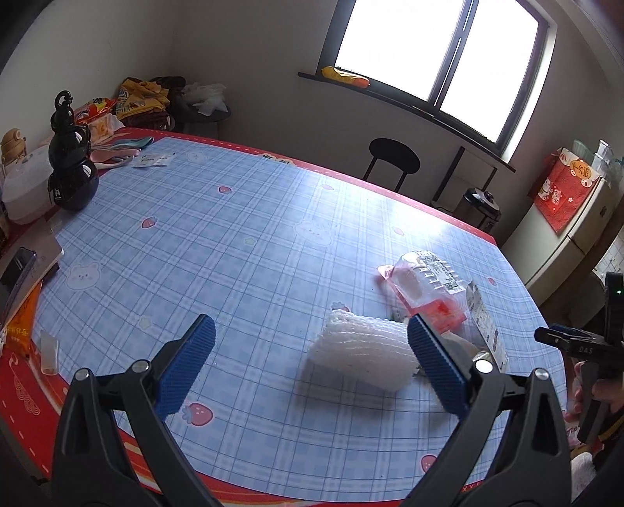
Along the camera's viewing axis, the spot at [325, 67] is 0.986 m out.
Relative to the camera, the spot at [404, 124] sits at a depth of 1.161 m.
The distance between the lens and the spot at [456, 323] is 0.313 m.
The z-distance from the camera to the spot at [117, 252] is 0.268 m.
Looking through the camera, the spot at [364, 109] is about 1.121 m away.
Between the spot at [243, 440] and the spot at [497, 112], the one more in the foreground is the spot at [243, 440].
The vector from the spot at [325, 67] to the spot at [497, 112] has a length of 1.272 m.
